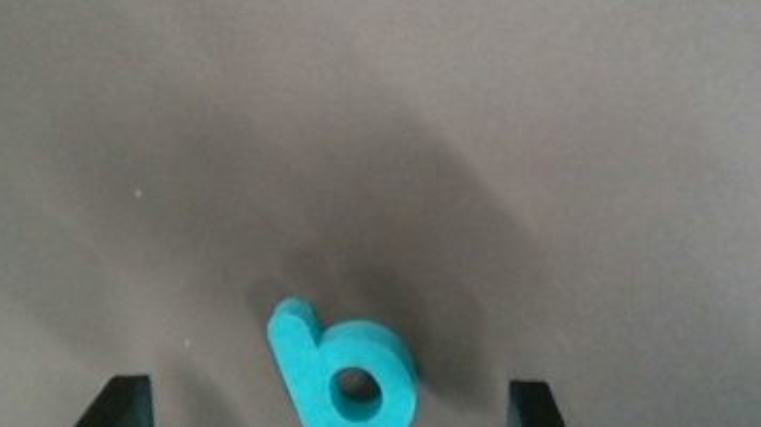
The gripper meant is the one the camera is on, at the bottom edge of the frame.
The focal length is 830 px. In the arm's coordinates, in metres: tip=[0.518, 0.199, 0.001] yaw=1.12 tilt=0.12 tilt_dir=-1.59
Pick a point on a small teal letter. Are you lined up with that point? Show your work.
Small teal letter: pixel (338, 421)
Where the gripper would land: (335, 417)
Error right in the image ≈ 0.000 m
Error up in the image ≈ -0.001 m
Image right, in the arm's axes = (cos(yaw), sin(yaw)) = (cos(1.12), sin(1.12)) = (0.436, 0.900)
Image up, in the arm's axes = (-sin(yaw), cos(yaw)) = (-0.900, 0.436)
Move = error right × image right + error up × image up = 0.000 × (0.436, 0.900) + (-0.001) × (-0.900, 0.436) = (0.001, 0.000) m
New position = tip + move = (0.518, 0.199) + (0.001, 0.000) = (0.519, 0.199) m
Distance to move = √(0.001² + 0.000²) = 0.001 m
Lined up (within 0.02 m)? 0.001 < 0.02, so yes
